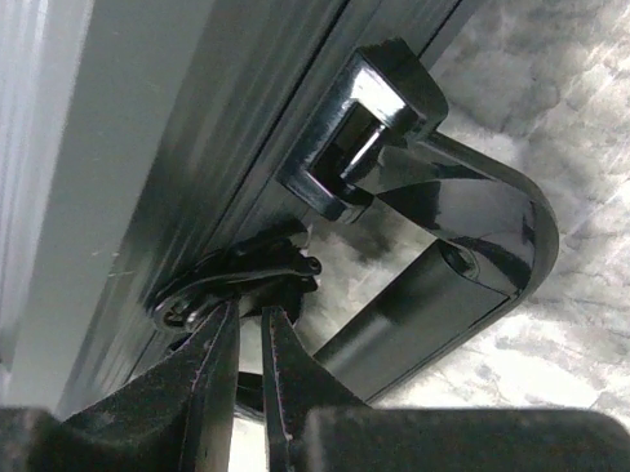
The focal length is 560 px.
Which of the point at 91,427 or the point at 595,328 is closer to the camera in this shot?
the point at 91,427

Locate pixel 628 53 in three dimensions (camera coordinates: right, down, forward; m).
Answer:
(0.065, -0.038, 0.123)

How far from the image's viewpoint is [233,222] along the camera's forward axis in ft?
0.44

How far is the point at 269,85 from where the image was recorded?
9.6 cm

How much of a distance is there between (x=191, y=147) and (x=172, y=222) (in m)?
0.02

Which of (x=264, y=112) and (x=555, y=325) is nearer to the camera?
(x=264, y=112)

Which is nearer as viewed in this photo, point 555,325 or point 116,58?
point 116,58

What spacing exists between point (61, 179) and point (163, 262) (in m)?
0.04

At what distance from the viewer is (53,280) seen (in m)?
0.12

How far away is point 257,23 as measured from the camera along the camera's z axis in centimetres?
8.1

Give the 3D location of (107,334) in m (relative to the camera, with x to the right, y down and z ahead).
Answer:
(-0.054, 0.026, 0.141)

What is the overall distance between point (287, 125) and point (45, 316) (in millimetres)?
72

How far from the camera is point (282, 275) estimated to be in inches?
6.08

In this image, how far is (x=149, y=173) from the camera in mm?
93

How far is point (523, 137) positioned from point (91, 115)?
4.05 inches

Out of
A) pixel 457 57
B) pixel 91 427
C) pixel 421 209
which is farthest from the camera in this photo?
pixel 457 57

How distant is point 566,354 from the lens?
151mm

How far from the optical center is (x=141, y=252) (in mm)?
115

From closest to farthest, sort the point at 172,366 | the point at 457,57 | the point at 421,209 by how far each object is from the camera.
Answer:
the point at 172,366, the point at 421,209, the point at 457,57

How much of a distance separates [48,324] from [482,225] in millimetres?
103

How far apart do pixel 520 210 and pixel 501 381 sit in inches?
2.50

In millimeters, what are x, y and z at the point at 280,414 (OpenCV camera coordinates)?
(-5, 24, 75)

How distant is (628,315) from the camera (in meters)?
0.14
